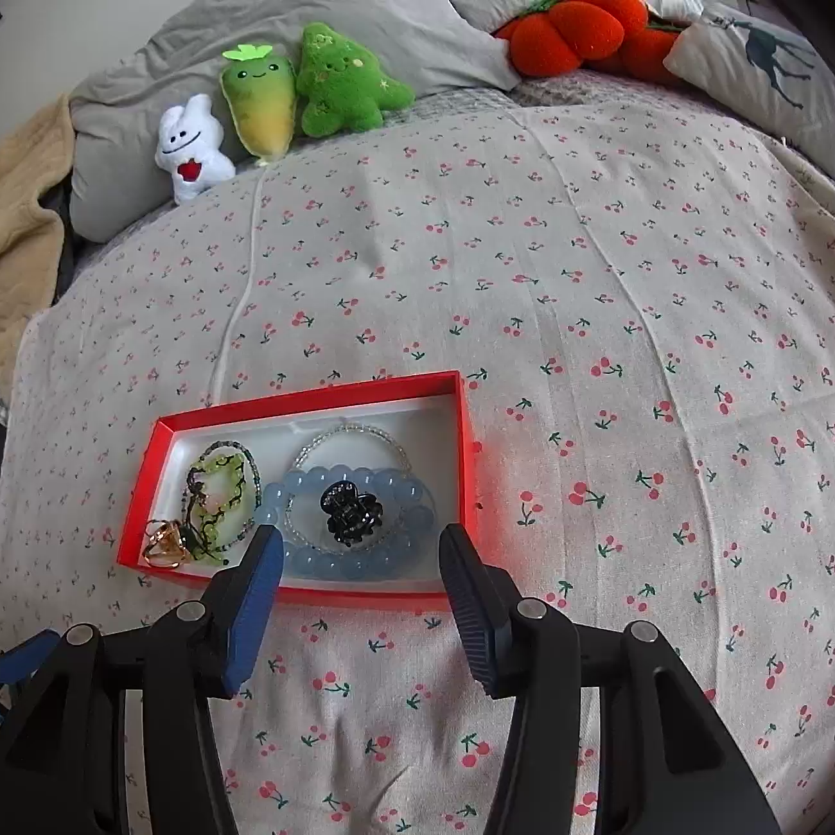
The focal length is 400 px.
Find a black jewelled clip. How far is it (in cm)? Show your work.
Location: (355, 514)
Opposite edges: (331, 485), (368, 535)
Size in pixels = √((368 - 331)² + (535 - 485)²) = 62 px
Physical size ≈ 2.5 cm
Distance from the camera = focal length · physical size / size in pixels = 400 · 2.5 / 62 = 16.1 cm
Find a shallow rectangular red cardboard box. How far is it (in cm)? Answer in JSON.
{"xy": [437, 384], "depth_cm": 16.6}
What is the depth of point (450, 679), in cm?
14.7
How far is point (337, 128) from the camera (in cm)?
44.3
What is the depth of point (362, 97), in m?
0.395
